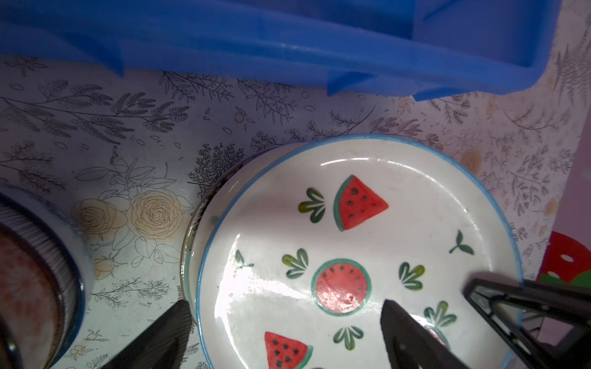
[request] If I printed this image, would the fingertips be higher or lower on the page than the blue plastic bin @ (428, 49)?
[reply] Lower.
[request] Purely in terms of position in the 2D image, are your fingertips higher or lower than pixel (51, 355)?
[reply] Higher.
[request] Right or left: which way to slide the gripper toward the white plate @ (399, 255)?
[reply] Right.
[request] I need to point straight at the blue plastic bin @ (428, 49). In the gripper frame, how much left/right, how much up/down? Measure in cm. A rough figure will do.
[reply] Right: 7 centimeters / up: 10 centimeters.
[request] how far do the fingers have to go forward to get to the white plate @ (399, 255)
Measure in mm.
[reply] ~48 millimeters.
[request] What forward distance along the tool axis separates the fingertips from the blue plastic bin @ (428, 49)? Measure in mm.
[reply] ~57 millimeters.
